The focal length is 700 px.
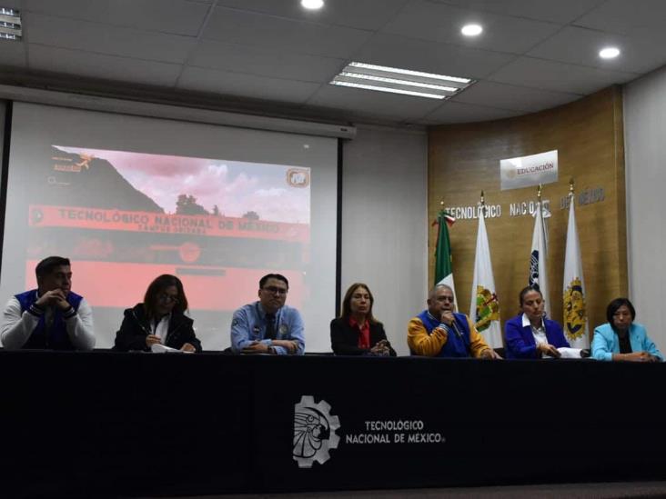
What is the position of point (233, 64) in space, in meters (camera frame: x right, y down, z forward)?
(-0.78, -1.44, 5.48)

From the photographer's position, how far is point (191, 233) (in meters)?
6.11

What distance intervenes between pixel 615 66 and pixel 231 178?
330 centimetres

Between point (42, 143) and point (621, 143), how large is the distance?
4.72m

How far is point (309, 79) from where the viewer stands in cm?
576

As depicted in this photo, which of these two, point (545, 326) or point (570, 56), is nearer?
point (545, 326)

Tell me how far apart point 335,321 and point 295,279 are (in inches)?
86.9

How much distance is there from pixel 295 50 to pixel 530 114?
2.48 m

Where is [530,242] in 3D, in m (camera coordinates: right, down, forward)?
(1.79, -0.07, 6.33)

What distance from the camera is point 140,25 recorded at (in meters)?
4.78

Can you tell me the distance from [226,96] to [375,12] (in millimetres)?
2091

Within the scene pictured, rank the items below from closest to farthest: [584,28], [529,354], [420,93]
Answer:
[529,354], [584,28], [420,93]

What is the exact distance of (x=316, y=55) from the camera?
5270 millimetres

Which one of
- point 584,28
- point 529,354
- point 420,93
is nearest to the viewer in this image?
point 529,354

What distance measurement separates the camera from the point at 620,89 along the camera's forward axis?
18.8 ft

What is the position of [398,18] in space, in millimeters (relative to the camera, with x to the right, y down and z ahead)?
(437, -1533, 4645)

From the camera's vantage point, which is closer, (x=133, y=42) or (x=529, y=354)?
(x=529, y=354)

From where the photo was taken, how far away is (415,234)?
22.7ft

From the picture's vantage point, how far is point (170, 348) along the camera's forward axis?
3199 mm

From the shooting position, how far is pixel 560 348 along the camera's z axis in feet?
13.2

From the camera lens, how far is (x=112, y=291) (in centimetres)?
581

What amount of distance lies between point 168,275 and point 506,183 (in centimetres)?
400

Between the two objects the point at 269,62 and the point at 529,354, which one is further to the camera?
the point at 269,62
